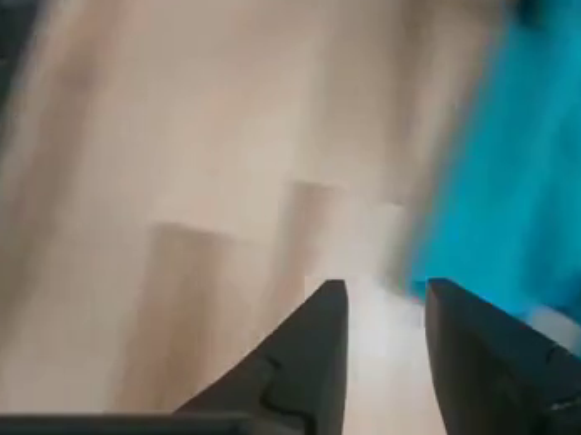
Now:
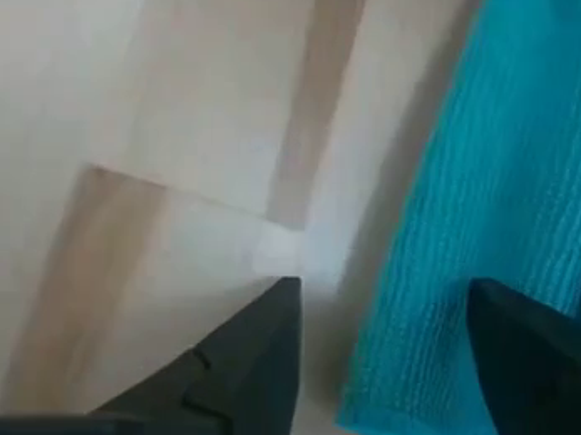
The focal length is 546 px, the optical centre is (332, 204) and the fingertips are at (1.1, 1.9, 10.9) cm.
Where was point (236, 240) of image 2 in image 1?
[365, 214]
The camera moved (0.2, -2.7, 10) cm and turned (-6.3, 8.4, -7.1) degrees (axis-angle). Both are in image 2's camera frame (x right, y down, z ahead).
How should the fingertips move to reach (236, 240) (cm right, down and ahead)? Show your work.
Same point in image 1: (365, 214)
Lens distortion: small
With the camera's turn undone = (365, 214) rotated by (6.3, -8.4, 7.1) degrees = (287, 153)
Parallax in y = 153 - 240 = -87 px
Pixels from centre = 153 - 204 = -51 px
Depth = (focal length × move down - pixels from centre × move ahead) / parallax = (546 × (-2.7) - (-51) × 10) / (-87) = (-1474.2 - (-510)) / (-87) = -964.2 / (-87) = 11.1 cm
Right of the camera = (x - centre x) × depth / focal length = (236 - 332) × 11.1 / 546 = -2.0 cm
Down from the camera = (y - centre y) × depth / focal length = (240 - 204) × 11.1 / 546 = 0.7 cm
Offset = (right, down, depth) - fingertips = (-2.0, 0.7, 11.1) - (1.1, 1.9, 10.9) = (-3.1, -1.2, 0.2) cm
If I closed now, would that point be between the fingertips? maybe
